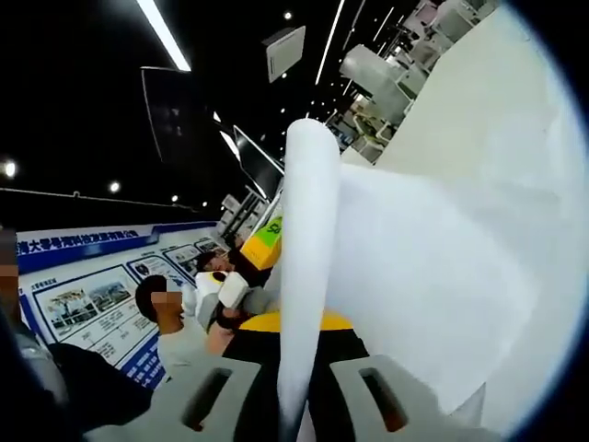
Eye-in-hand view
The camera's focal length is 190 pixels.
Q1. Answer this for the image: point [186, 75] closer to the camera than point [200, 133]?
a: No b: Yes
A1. b

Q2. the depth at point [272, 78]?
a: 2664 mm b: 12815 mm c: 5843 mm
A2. a

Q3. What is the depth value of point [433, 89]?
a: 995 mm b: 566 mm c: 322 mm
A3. c

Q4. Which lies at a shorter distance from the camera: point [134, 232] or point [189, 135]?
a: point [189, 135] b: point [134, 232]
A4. a

